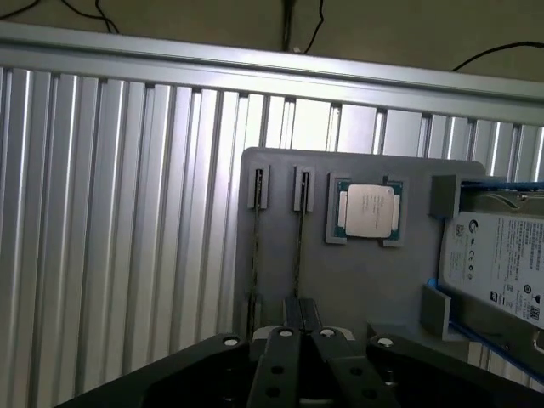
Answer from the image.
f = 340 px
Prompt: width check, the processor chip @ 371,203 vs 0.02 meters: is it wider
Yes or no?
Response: yes

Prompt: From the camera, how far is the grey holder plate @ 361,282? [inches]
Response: 11 inches from the camera.

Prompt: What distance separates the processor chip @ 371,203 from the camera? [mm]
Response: Close to 267 millimeters.

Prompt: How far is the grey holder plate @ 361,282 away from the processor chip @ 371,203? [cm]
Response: ~7 centimeters

